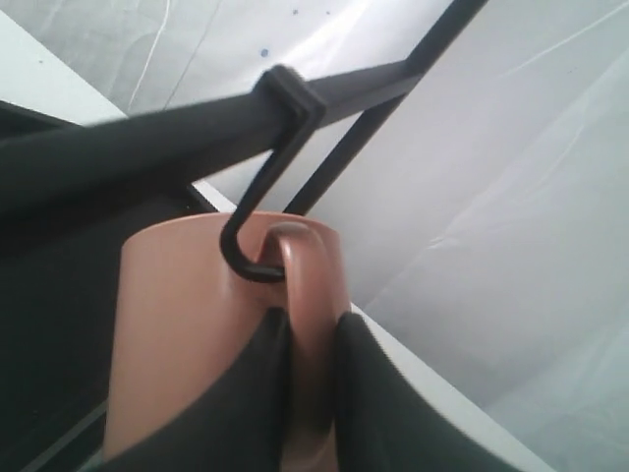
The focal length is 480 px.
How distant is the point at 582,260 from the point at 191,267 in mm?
568

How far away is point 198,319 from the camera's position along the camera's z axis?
12.3cm

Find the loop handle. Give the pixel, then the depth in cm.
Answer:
[306,285], 11.1 cm

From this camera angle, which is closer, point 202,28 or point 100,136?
point 100,136

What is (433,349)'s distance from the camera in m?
0.701

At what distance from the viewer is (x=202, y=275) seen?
0.415 feet

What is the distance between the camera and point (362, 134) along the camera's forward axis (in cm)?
24.2

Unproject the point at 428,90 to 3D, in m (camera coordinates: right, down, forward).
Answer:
(0.133, -0.144, 0.559)

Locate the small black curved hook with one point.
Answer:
[234, 240]

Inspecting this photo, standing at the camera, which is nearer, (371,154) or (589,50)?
(589,50)

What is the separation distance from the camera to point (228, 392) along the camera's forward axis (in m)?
0.077

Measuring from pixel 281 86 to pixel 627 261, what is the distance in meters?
0.583

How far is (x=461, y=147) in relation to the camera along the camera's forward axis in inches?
22.56

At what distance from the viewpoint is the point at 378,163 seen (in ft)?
2.027

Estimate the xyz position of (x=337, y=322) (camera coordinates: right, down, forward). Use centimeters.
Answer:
(0.6, 2.4, 11.0)

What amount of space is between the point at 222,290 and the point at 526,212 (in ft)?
1.742

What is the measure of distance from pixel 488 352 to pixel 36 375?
606 mm

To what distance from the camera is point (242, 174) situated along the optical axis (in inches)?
26.78

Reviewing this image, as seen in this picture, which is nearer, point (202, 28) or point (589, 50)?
point (589, 50)
